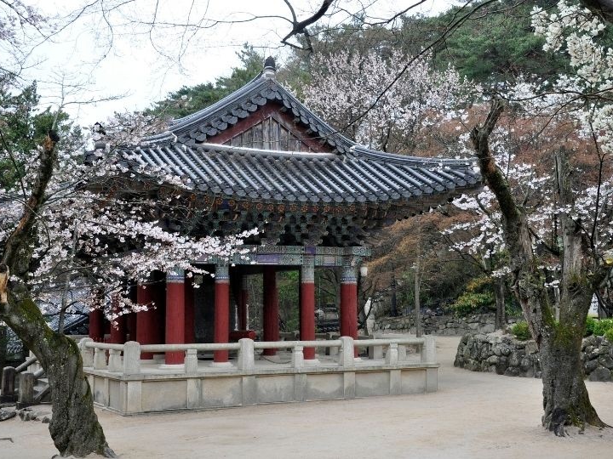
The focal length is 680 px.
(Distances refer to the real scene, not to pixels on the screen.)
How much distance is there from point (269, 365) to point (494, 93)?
26.0ft

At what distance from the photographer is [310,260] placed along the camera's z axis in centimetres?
1531

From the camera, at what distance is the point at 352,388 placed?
1442 centimetres

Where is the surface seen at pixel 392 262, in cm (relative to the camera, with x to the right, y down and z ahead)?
(311, 118, 2461)

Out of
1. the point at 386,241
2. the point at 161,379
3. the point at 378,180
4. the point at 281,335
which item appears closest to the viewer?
the point at 161,379

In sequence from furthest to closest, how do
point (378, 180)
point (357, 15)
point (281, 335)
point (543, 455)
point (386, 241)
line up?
point (386, 241)
point (281, 335)
point (378, 180)
point (543, 455)
point (357, 15)

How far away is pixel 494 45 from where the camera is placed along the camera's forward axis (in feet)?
98.5

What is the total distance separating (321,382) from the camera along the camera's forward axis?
14.2 metres

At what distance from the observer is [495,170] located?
31.0ft

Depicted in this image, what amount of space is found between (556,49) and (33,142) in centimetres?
1623

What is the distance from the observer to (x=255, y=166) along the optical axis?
1540 cm

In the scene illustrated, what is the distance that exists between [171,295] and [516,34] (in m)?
20.9

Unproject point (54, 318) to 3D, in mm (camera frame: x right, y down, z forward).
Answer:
(-8968, 3171, 24298)

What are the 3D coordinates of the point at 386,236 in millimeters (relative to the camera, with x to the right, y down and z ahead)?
(2839, 258, 24416)

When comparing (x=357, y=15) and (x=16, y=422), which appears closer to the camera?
(x=357, y=15)

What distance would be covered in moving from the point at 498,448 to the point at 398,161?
358 inches

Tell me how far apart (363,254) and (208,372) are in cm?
473

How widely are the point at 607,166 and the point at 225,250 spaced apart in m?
14.4

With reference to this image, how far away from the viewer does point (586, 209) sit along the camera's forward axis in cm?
2093

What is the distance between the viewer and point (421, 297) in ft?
117

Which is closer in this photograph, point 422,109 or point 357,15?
point 357,15

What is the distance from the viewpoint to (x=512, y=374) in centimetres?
1880
